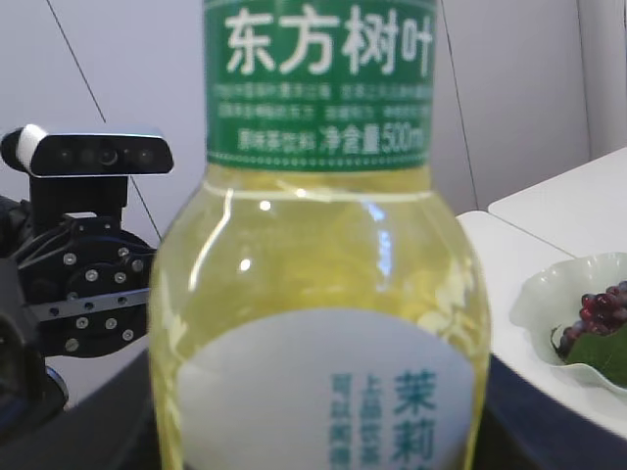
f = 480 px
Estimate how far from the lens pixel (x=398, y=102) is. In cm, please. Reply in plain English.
Roughly 7.3 cm.
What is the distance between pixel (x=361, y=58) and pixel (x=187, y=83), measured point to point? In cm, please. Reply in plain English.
118.0 cm
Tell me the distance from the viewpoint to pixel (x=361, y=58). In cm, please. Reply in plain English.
That's 6.9 cm.
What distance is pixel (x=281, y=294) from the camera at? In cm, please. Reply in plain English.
6.8 cm from the camera.
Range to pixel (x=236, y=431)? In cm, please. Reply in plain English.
The depth is 6.8 cm.
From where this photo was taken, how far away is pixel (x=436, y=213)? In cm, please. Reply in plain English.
Estimated at 7.9 cm.
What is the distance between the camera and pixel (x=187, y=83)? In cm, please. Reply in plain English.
116.5 cm, roughly.
